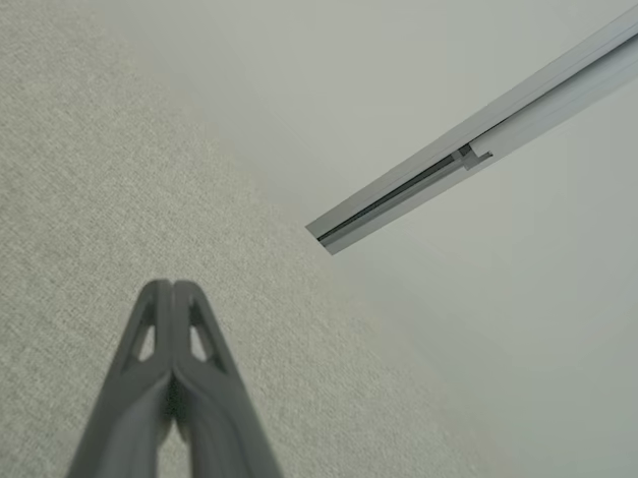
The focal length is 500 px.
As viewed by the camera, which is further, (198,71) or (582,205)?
(582,205)

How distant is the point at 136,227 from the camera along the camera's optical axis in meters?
0.240

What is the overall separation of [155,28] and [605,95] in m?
0.567

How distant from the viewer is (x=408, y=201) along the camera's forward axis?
0.783 metres

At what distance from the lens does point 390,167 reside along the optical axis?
0.748 metres

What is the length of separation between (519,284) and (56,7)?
74.3 cm

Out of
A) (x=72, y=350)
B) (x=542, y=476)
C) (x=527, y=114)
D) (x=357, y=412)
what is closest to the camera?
(x=72, y=350)

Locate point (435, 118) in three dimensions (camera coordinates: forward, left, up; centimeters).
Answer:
(71.5, -14.5, 15.7)

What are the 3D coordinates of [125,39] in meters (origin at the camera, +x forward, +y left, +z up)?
(0.381, 0.153, 0.163)

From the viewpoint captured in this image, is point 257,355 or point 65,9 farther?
point 65,9

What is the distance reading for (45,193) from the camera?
199 mm

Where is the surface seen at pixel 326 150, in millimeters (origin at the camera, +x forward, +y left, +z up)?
(733, -7, 126)

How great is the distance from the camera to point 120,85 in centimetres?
32.1

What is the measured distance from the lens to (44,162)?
21.0 centimetres

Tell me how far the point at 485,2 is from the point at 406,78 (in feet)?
0.375

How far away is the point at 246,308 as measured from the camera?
0.282 metres

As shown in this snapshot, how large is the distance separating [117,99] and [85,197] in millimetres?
112

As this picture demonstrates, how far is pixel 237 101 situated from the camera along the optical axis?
2.278 feet

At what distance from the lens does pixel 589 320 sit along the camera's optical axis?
869 mm

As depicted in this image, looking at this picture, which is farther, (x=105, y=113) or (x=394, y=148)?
(x=394, y=148)

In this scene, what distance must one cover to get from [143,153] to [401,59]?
46.9 centimetres

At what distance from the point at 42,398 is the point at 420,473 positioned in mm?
272

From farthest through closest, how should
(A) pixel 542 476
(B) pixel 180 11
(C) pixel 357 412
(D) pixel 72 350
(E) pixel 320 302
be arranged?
(A) pixel 542 476, (B) pixel 180 11, (E) pixel 320 302, (C) pixel 357 412, (D) pixel 72 350
